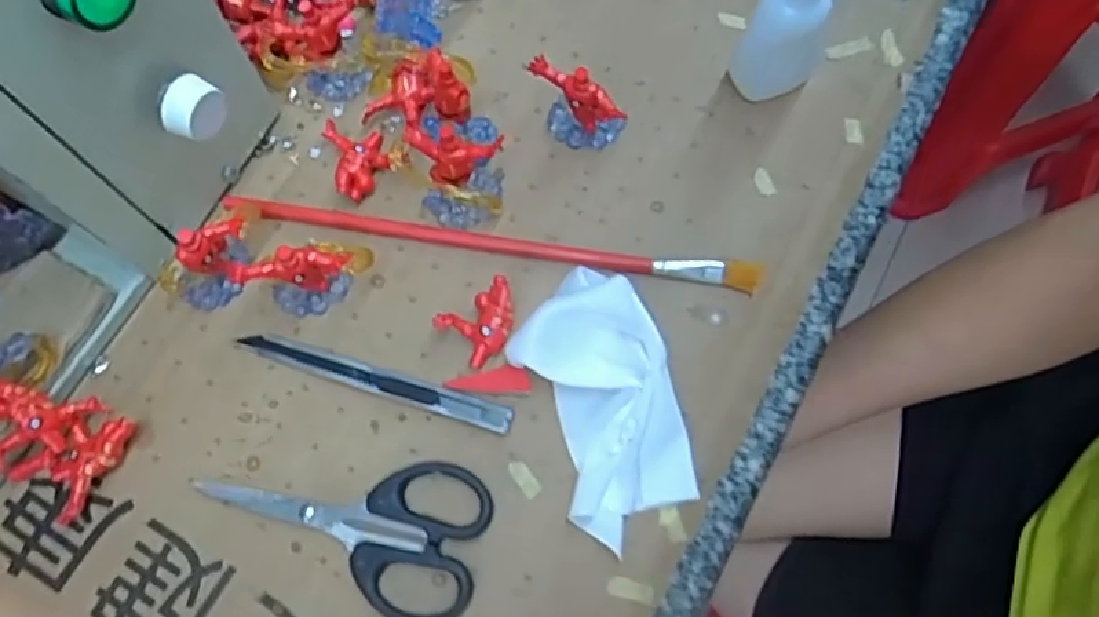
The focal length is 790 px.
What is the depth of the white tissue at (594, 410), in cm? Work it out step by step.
Opposite edges: (571, 269), (662, 507)
Real size across the line of sight ≈ 10.9 cm
Apparent size = √((662 − 571)² + (507 − 269)²) = 255 px
Depth = focal length × real size / apparent size = 790 × 10.9 / 255 = 33.8 cm
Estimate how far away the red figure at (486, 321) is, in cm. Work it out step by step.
Opposite edges: (434, 327), (508, 279)
Real size across the line of sight ≈ 4.0 cm
Apparent size = √((508 − 434)² + (327 − 279)²) = 88 px
Depth = focal length × real size / apparent size = 790 × 4.0 / 88 = 35.9 cm
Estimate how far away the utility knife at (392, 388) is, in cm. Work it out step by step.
Opposite edges: (237, 338), (511, 425)
Real size across the line of sight ≈ 13.1 cm
Apparent size = √((511 − 237)² + (425 − 338)²) = 287 px
Depth = focal length × real size / apparent size = 790 × 13.1 / 287 = 36.1 cm
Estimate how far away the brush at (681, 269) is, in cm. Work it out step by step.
Opposite edges: (227, 195), (763, 279)
Real size across the line of sight ≈ 26.1 cm
Apparent size = √((763 − 227)² + (279 − 195)²) = 543 px
Depth = focal length × real size / apparent size = 790 × 26.1 / 543 = 38.0 cm
